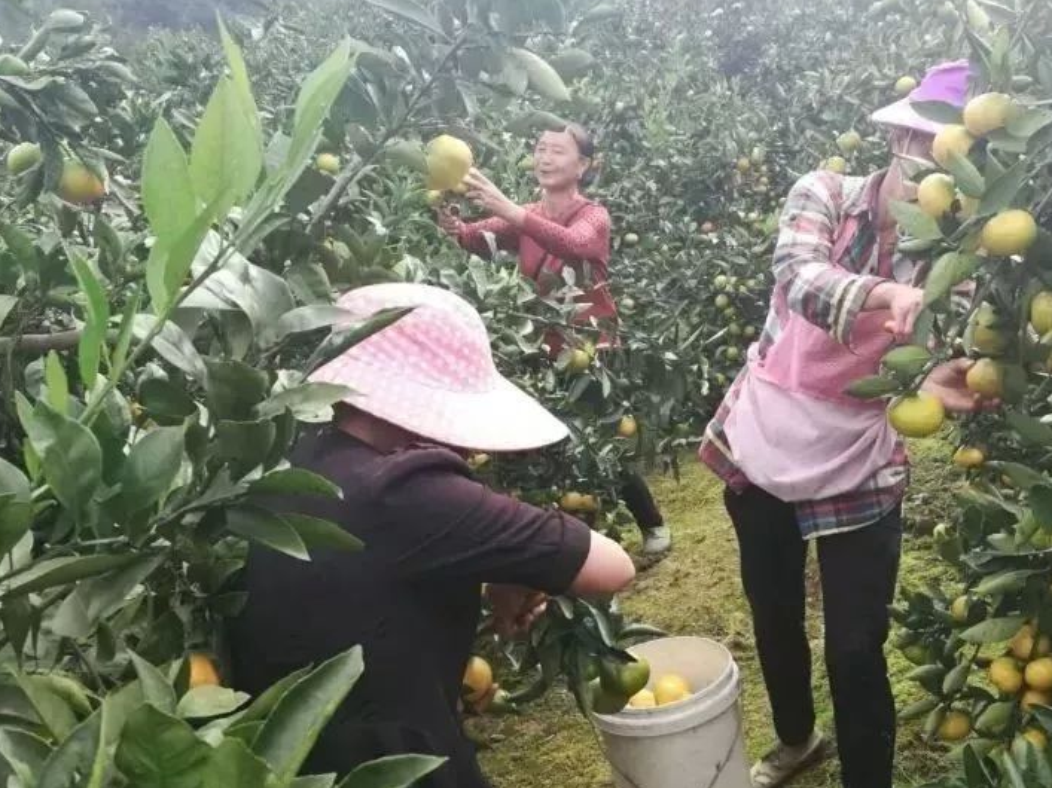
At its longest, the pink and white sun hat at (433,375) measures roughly 0.4 m.
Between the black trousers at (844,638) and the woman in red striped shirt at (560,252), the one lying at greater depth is the woman in red striped shirt.
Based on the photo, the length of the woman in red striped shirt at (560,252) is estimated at 1.3 m.
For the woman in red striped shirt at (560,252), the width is 0.4 m.
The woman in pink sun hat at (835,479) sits 2.7 m from the camera.
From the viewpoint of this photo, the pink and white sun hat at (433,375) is 2.1 m away.
